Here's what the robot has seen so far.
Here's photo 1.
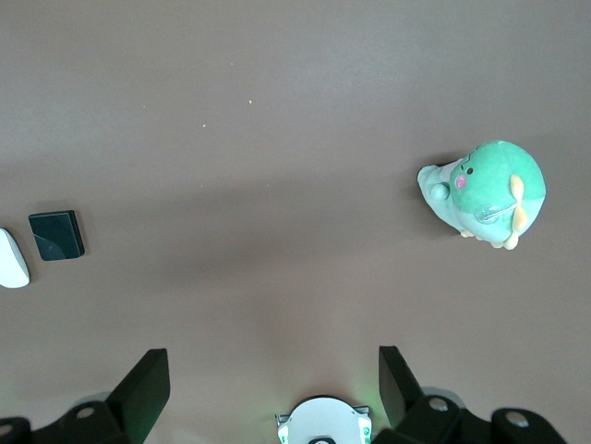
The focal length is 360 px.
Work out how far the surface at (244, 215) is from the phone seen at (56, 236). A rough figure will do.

around 323 millimetres

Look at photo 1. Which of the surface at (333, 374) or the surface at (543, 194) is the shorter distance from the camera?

the surface at (543, 194)

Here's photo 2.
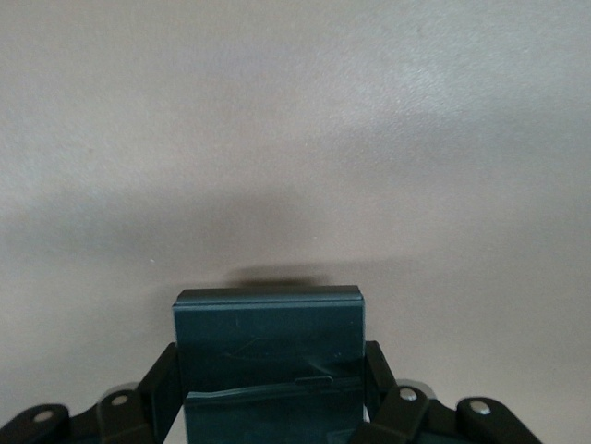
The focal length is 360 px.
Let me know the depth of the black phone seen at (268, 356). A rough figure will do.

around 129 millimetres

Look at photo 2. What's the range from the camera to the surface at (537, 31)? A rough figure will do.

around 156 millimetres

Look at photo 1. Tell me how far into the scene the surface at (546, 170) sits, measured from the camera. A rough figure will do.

around 564 millimetres

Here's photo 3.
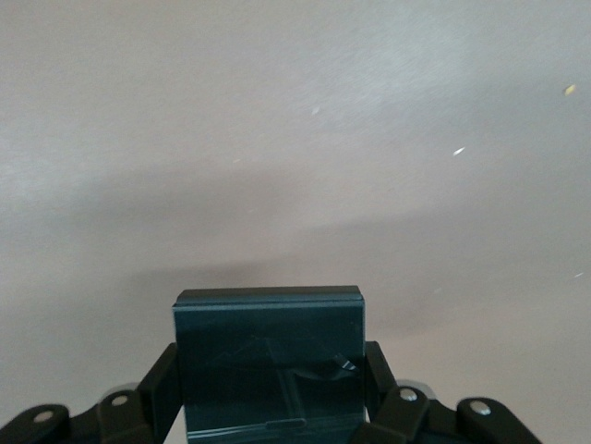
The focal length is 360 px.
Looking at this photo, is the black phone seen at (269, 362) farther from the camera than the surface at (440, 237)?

no

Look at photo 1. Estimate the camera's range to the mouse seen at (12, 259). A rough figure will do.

around 622 millimetres

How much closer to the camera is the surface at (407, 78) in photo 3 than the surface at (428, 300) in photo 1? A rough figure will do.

417 millimetres

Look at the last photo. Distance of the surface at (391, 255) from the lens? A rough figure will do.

around 242 millimetres

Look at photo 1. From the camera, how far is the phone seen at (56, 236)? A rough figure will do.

around 604 millimetres

